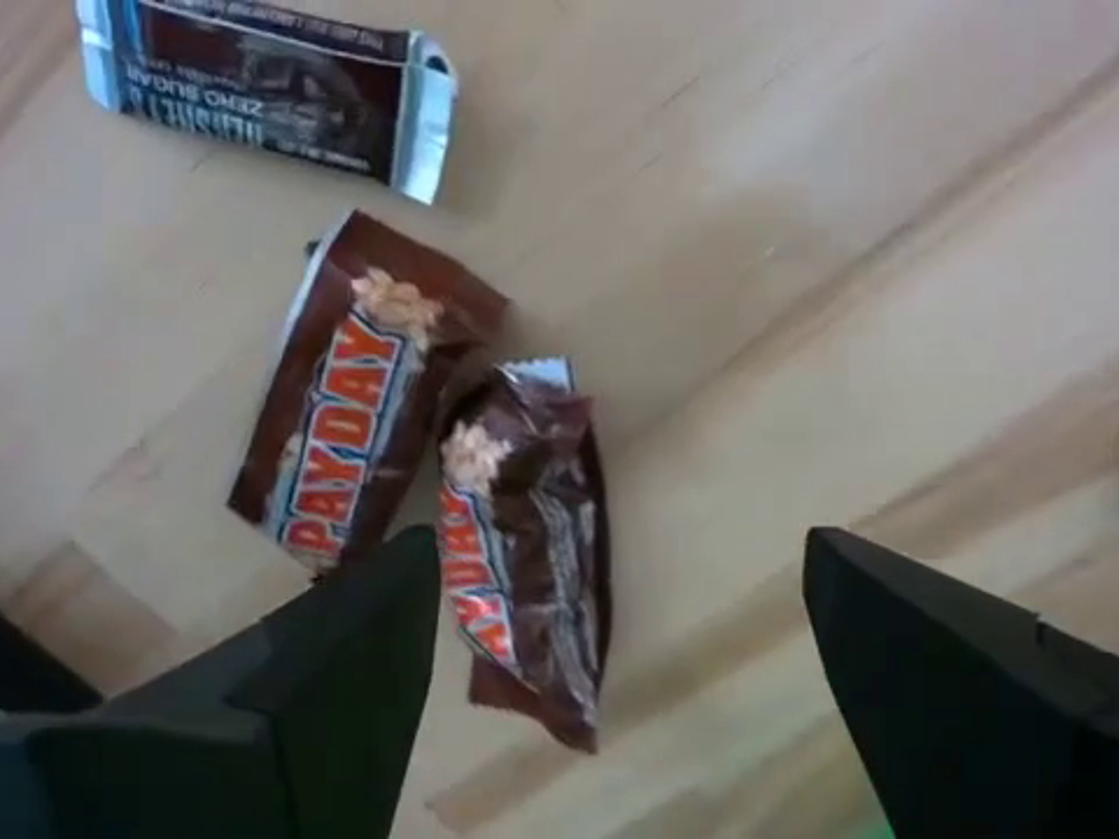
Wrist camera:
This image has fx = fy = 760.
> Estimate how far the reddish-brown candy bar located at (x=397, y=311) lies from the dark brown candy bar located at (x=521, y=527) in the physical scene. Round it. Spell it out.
Five centimetres.
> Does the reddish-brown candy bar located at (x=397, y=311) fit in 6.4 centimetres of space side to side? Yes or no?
Yes.
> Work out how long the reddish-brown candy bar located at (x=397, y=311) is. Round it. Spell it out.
Seven centimetres.
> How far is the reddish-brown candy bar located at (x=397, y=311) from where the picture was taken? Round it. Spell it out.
Sixteen centimetres.
